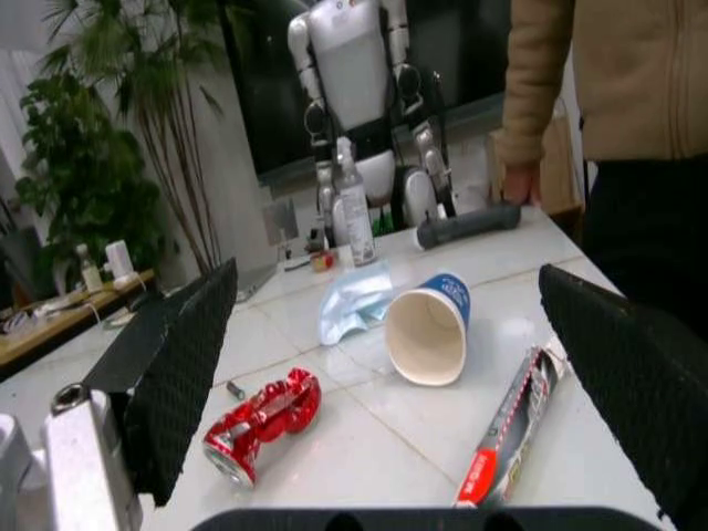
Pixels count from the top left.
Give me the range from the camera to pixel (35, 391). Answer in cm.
75.9 centimeters
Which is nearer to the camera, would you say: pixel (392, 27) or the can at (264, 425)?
the can at (264, 425)
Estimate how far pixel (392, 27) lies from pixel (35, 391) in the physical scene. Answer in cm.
109.2 centimeters
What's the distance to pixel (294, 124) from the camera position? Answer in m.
2.458 meters
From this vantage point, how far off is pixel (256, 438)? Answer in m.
0.340 meters
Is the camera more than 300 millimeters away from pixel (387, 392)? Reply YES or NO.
YES
